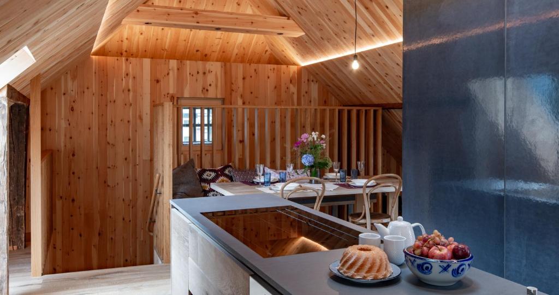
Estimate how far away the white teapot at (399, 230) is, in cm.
166.4
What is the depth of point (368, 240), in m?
1.679
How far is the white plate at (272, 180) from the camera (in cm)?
503.9
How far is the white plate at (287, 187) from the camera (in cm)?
439.8
